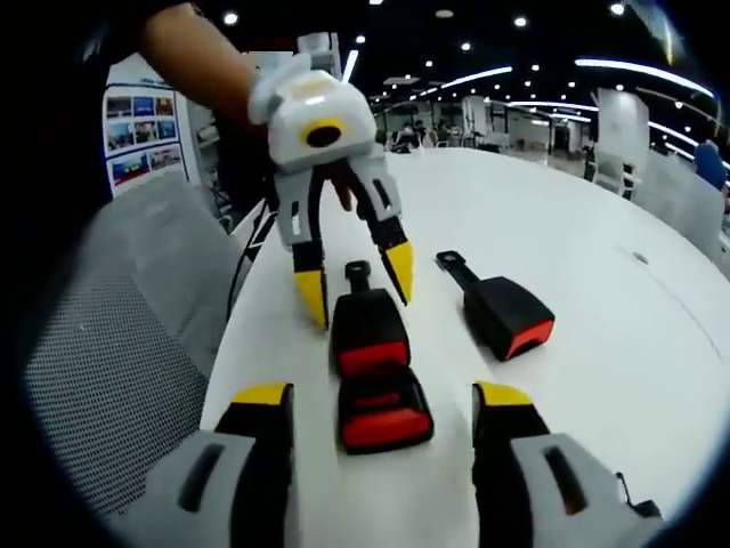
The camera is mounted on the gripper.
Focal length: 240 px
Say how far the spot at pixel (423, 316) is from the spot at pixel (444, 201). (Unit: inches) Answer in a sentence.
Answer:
As the crow flies, the spot at pixel (423, 316) to the spot at pixel (444, 201) is 12.7 inches.
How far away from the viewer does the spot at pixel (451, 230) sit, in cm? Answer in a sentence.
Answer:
The distance between the lens and the spot at pixel (451, 230) is 32.9 centimetres.
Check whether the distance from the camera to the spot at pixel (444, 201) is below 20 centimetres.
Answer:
No.
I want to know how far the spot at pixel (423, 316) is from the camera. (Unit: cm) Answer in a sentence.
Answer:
The range from the camera to the spot at pixel (423, 316) is 19.7 centimetres.
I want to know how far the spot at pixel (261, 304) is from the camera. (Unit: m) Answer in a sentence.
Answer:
Measured from the camera, the spot at pixel (261, 304) is 0.238 metres away.
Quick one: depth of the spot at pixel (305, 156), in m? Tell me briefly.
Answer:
The spot at pixel (305, 156) sits 0.143 metres from the camera.
